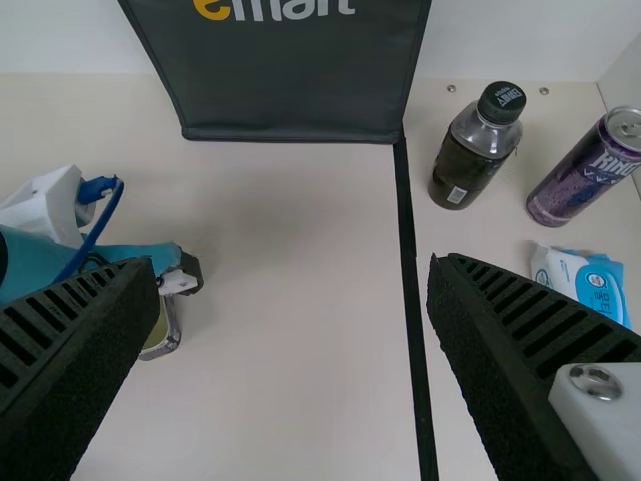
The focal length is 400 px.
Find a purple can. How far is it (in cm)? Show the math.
Pixel: (606, 155)
Endpoints: (572, 150), (610, 188)
Size in the image = sqrt((610 - 572)^2 + (188 - 150)^2) = 54 px
Physical size: about 5.4 cm
Distance = focal length * physical size / size in the image = 400 * 5.4 / 54 = 40.0 cm
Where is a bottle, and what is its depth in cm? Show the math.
Pixel: (484, 134)
Endpoints: (450, 125), (501, 164)
Size in the image = sqrt((501 - 450)^2 + (164 - 125)^2) = 64 px
Physical size: about 6.7 cm
Distance = focal length * physical size / size in the image = 400 * 6.7 / 64 = 41.9 cm
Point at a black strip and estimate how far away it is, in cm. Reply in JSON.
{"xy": [426, 445], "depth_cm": 39.0}
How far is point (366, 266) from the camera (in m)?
0.473
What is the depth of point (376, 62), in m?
0.440
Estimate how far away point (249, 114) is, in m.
0.511
